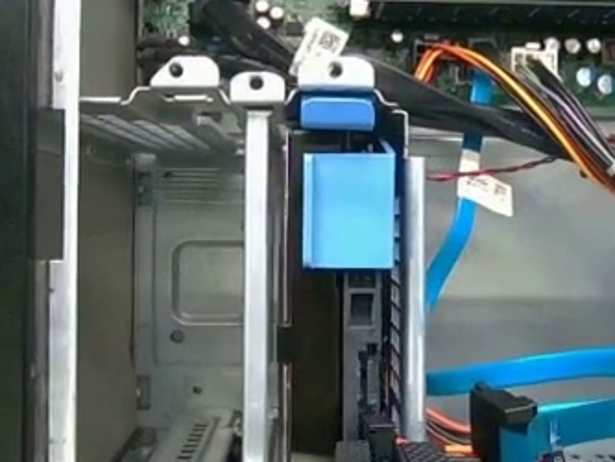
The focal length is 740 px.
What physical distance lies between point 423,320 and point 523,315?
163 mm

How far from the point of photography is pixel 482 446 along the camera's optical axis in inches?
6.79

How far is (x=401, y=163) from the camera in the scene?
0.579 ft

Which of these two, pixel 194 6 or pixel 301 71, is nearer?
pixel 301 71

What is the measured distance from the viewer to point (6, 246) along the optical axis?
15.1cm

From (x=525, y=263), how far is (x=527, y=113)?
9.2 centimetres

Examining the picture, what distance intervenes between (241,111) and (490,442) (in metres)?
0.096

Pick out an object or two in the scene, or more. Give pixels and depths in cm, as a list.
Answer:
- disk [353,206]: 16.6 cm

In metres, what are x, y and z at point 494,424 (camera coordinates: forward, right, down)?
(0.167, 0.043, 0.044)

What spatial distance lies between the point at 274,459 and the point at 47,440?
5.0 centimetres

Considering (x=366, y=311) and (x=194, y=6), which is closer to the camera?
(x=366, y=311)

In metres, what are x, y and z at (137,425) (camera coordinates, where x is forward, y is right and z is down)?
(0.315, -0.071, 0.082)

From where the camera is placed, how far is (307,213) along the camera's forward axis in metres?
0.165

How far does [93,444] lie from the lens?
0.791 ft

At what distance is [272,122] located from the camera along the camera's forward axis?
0.172 m

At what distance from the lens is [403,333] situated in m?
0.178

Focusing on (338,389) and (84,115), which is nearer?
(338,389)

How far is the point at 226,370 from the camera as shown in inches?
12.68
